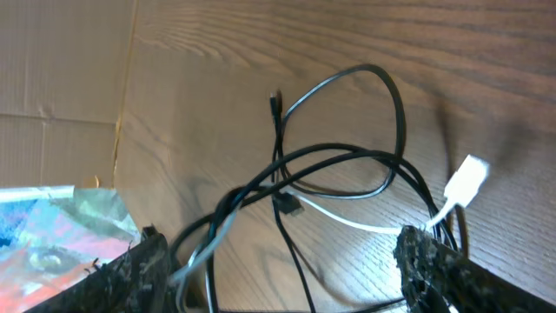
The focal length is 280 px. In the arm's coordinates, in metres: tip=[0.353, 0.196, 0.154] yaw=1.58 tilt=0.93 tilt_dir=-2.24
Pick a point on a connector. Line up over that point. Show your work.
Connector: at (287, 203)
Spot straight below the gripper: (434, 219)
Error right in the image ≈ -0.153 m
Error up in the image ≈ 0.003 m
Image right, in the arm's axes = (cos(yaw), sin(yaw)) = (cos(1.58), sin(1.58)) = (-0.009, 1.000)
Image up, in the arm's axes = (-sin(yaw), cos(yaw)) = (-1.000, -0.009)
Move = error right · image right + error up · image up = -0.153 · (-0.009, 1.000) + 0.003 · (-1.000, -0.009) = (-0.002, -0.153) m
Target = tip + move = (0.353, 0.196) + (-0.002, -0.153) = (0.351, 0.043) m
Distance to move = √((-0.002)² + (-0.153)²) = 0.153 m
Lined up already (within 0.02 m)? 0.153 ≥ 0.02, so no
